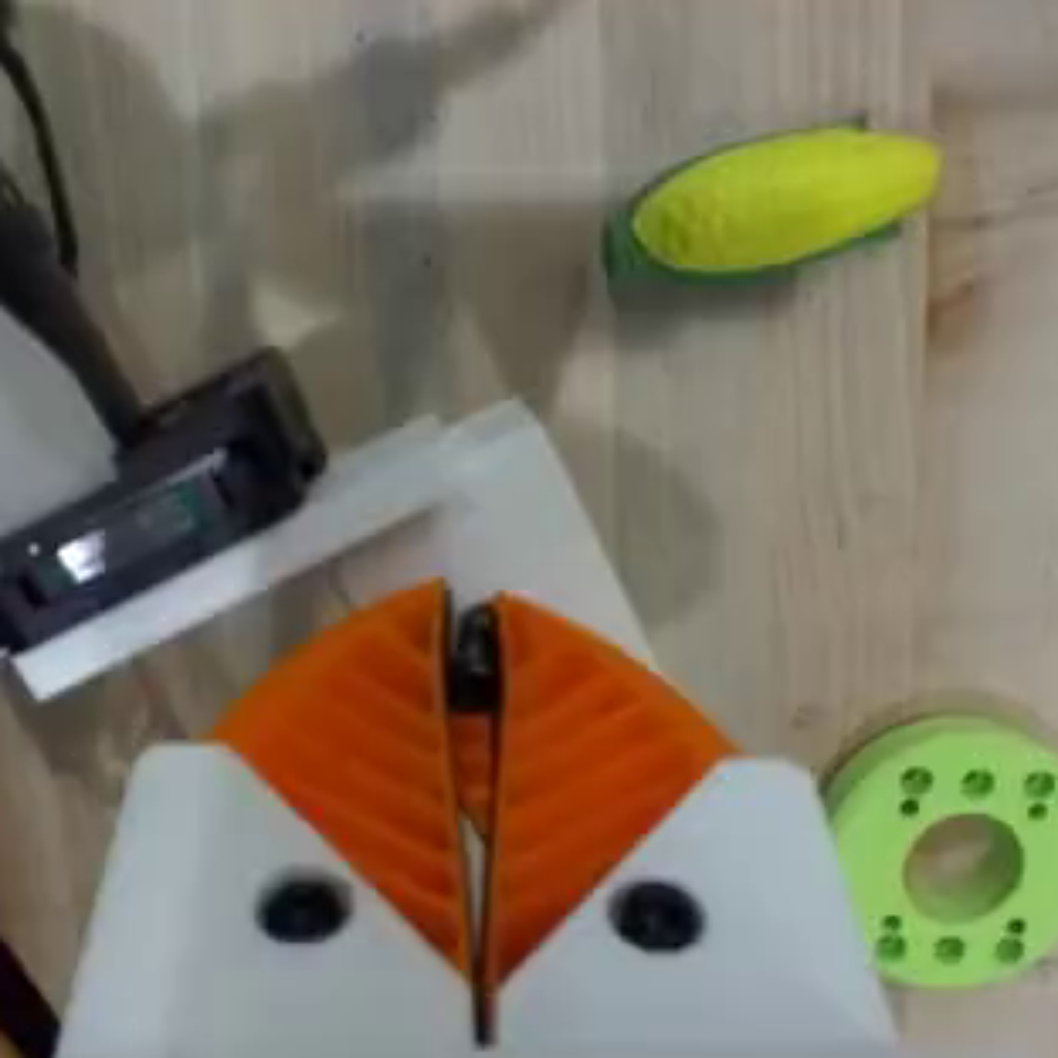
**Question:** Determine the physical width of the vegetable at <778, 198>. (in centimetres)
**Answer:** Approximately 3.7 centimetres.

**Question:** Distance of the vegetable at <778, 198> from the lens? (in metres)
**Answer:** Roughly 0.335 metres from the viewpoint.

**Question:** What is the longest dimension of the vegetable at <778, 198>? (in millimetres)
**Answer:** It measures roughly 91 millimetres.

